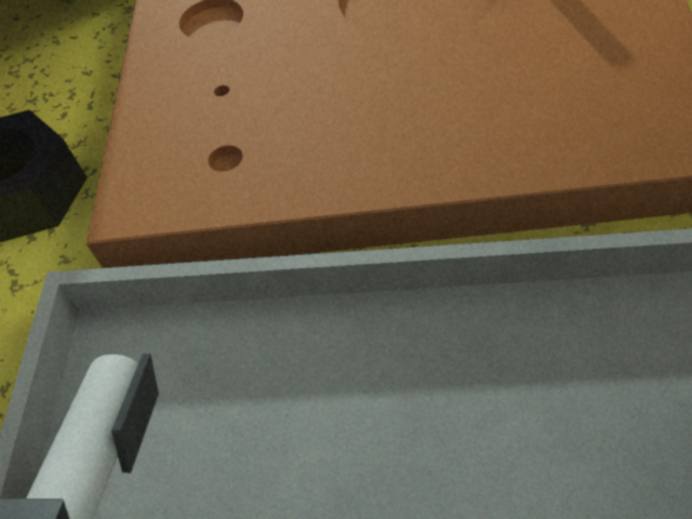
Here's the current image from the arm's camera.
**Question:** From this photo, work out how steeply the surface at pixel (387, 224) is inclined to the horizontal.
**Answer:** around 90°

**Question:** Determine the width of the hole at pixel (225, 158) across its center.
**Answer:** around 10 mm

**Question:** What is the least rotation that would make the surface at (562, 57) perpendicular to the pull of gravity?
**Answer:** around 0°

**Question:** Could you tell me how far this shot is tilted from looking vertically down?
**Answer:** around 36°

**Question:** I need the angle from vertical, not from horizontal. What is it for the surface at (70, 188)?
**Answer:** around 0°

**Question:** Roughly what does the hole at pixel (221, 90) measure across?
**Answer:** around 5 mm

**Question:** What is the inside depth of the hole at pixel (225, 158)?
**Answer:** around 4 mm

